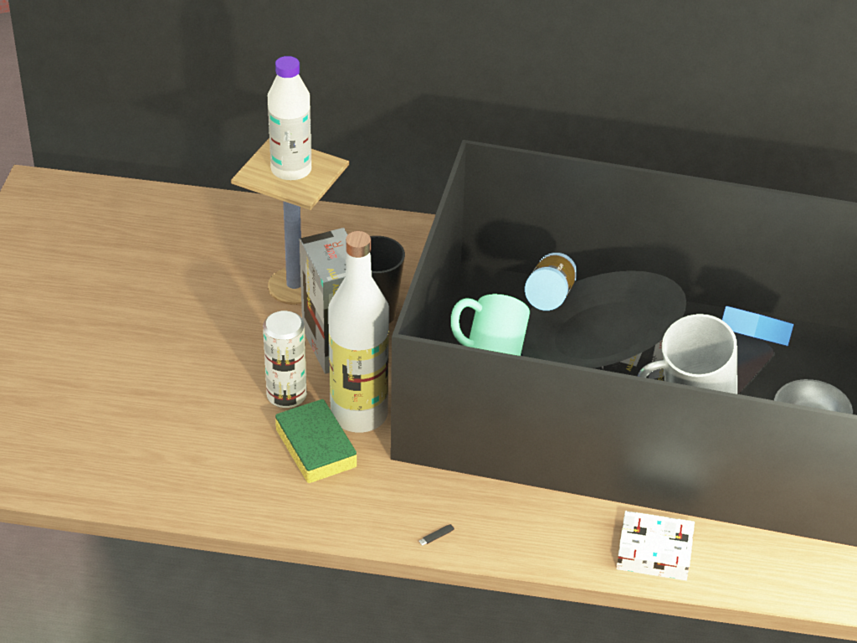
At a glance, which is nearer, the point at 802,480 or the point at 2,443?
the point at 802,480

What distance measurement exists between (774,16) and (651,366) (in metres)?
0.599

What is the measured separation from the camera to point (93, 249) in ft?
8.928

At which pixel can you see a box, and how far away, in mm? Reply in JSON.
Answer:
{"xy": [655, 545], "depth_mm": 2304}

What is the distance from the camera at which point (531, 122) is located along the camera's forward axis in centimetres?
277.6

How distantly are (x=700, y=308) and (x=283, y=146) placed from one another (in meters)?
0.637

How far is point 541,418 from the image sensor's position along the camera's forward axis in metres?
2.319

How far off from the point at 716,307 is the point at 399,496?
1.867 feet

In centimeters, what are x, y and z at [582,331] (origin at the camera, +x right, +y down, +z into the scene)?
(20.1, 1.3, 245.1)

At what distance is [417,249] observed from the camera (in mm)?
2736

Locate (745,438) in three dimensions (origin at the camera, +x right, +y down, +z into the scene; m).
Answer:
(0.380, 0.140, 2.262)

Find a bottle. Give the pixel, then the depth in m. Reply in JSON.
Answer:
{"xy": [289, 122], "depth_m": 2.443}

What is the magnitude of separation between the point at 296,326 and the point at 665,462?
499 mm

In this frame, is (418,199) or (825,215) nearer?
(825,215)

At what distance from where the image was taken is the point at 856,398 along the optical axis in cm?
252.8

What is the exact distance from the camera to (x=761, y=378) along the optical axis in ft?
8.373

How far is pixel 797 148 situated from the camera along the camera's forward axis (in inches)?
107.56

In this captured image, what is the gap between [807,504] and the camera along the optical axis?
2313mm

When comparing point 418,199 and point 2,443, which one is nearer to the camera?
point 2,443
